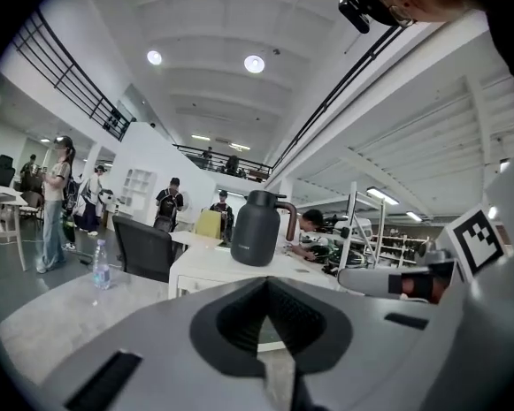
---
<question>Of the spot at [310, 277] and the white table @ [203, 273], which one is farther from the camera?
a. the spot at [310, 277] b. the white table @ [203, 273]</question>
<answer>a.</answer>
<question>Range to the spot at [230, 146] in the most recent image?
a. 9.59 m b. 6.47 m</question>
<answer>b.</answer>
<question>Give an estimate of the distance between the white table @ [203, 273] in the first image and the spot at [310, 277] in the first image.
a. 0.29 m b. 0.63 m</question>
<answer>a.</answer>
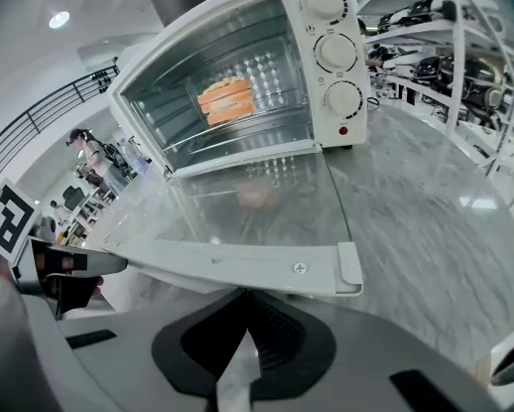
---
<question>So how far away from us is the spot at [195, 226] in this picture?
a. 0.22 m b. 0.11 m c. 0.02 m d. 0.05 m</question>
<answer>a.</answer>
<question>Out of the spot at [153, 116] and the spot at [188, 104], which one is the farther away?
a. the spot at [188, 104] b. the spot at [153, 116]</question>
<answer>a.</answer>
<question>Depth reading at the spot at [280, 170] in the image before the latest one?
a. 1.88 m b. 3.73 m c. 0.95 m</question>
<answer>b.</answer>
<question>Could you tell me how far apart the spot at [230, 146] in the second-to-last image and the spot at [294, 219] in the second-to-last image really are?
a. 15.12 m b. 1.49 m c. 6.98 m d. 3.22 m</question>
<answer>c.</answer>
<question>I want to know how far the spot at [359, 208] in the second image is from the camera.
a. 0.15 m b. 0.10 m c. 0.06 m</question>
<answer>a.</answer>
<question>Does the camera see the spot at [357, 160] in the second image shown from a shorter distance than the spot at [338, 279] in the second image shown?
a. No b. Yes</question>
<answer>a.</answer>
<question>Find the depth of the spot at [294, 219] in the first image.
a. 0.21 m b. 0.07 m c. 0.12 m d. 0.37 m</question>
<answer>d.</answer>
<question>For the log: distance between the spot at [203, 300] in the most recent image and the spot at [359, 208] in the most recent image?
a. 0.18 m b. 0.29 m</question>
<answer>a.</answer>
